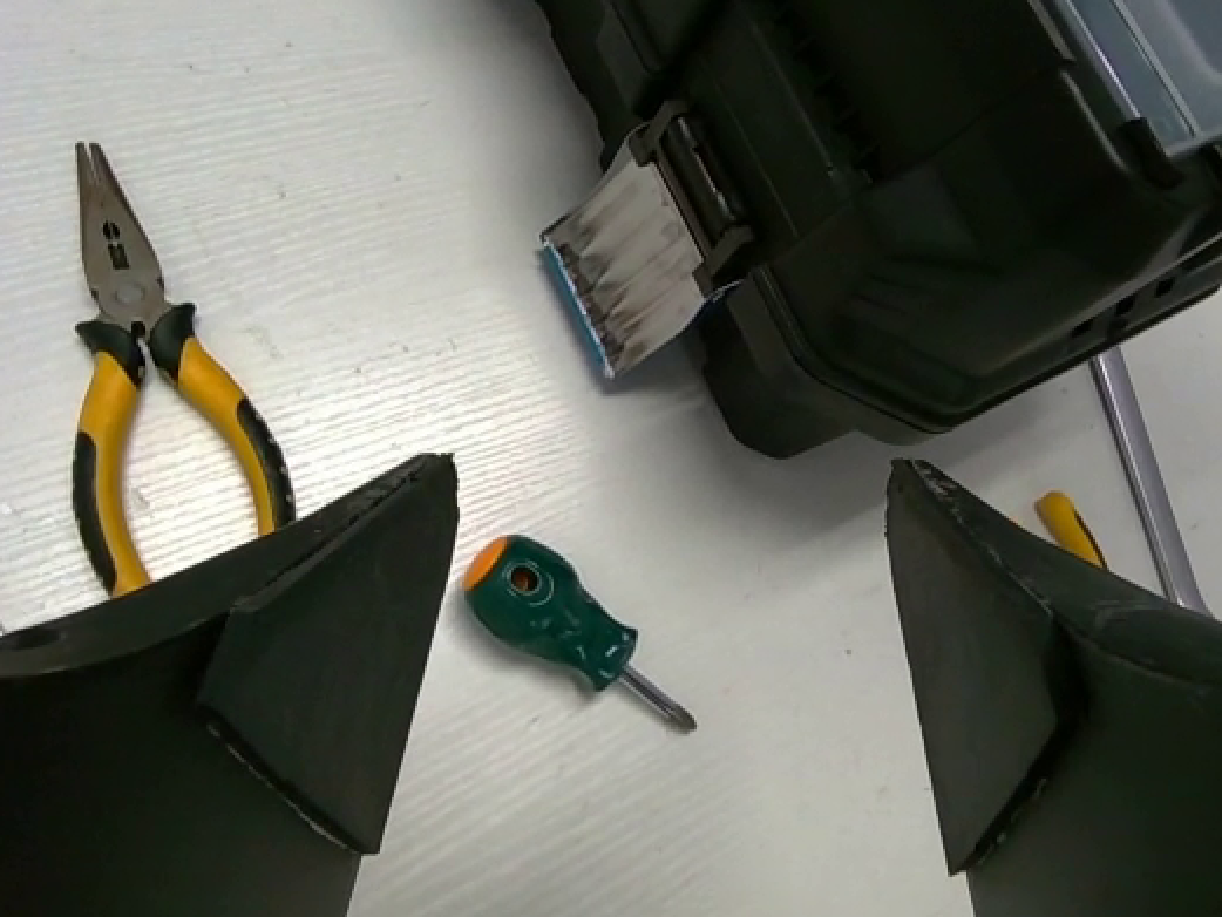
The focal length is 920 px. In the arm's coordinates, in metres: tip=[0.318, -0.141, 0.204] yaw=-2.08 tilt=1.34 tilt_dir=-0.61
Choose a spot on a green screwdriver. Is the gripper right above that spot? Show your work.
Green screwdriver: pixel (526, 594)
Going straight down, the gripper lands at: (456, 639)
Gap right in the picture ≈ 0.015 m
Gap up in the picture ≈ 0.011 m
Picture right, in the arm's axes = (cos(yaw), sin(yaw)) = (cos(-2.08), sin(-2.08)) = (-0.487, -0.873)
Picture up, in the arm's axes = (-sin(yaw), cos(yaw)) = (0.873, -0.487)
Move = gap right · picture right + gap up · picture up = 0.015 · (-0.487, -0.873) + 0.011 · (0.873, -0.487) = (0.002, -0.018) m
Goal = tip + move = (0.318, -0.141) + (0.002, -0.018) = (0.320, -0.159) m
Length of the move = √(0.002² + (-0.018)²) = 0.018 m
Lined up (within 0.02 m)? 0.018 < 0.02, so yes
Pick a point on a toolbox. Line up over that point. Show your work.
Toolbox: pixel (969, 83)
Going straight down, the gripper lands at: (456, 639)
Gap right in the picture ≈ 0.079 m
Gap up in the picture ≈ 0.114 m
Picture right, in the arm's axes = (cos(yaw), sin(yaw)) = (cos(-2.08), sin(-2.08)) = (-0.487, -0.873)
Picture up, in the arm's axes = (-sin(yaw), cos(yaw)) = (0.873, -0.487)
Move = gap right · picture right + gap up · picture up = 0.079 · (-0.487, -0.873) + 0.114 · (0.873, -0.487) = (0.061, -0.124) m
Goal = tip + move = (0.318, -0.141) + (0.061, -0.124) = (0.379, -0.265) m
Length of the move = √(0.061² + (-0.124)²) = 0.138 m
Lined up already (within 0.02 m)? 0.138 ≥ 0.02, so no
